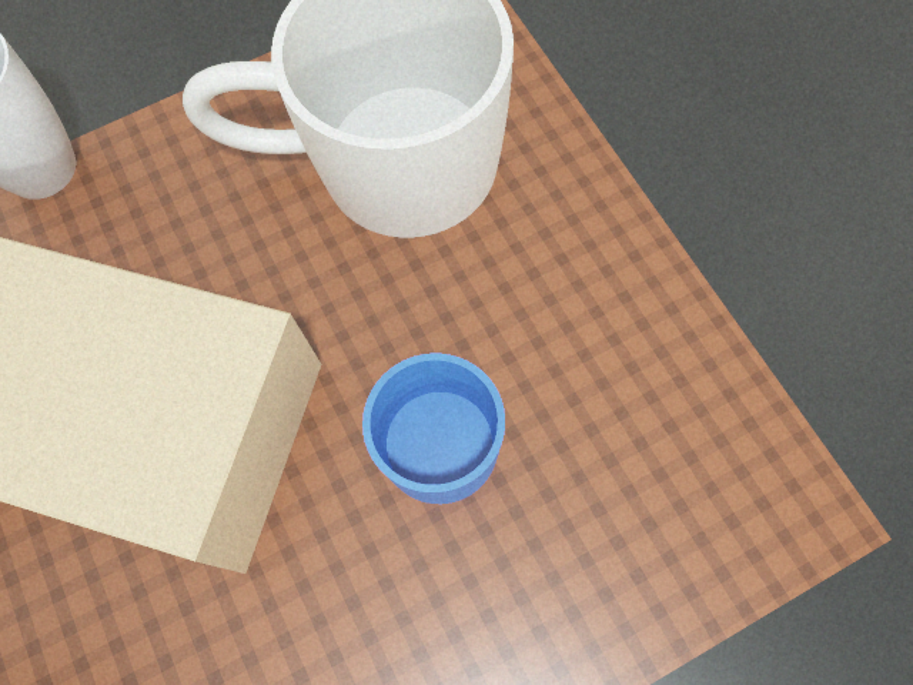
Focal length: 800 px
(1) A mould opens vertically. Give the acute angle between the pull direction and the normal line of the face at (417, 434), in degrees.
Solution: 0
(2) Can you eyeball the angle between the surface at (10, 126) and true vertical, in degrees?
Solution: 2
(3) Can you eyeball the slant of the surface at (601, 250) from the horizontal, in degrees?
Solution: 0
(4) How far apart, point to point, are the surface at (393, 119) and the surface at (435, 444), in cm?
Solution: 14.7
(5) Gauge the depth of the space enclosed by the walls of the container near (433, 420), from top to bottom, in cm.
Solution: 3.3
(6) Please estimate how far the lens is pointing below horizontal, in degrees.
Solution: 70
